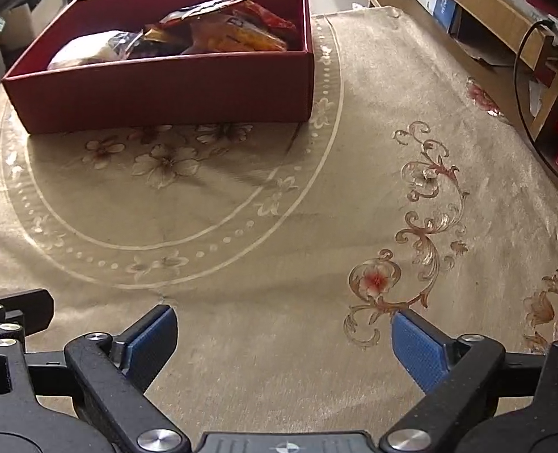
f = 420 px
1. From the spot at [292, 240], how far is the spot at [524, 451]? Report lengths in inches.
9.2 inches.
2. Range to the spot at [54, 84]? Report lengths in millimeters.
311 millimeters.
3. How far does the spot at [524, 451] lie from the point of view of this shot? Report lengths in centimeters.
4.8 centimeters.
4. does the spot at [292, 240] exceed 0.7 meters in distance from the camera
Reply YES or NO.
NO.
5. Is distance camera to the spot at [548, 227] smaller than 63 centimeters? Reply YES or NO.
YES.
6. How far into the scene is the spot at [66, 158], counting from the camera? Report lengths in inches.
13.2 inches.
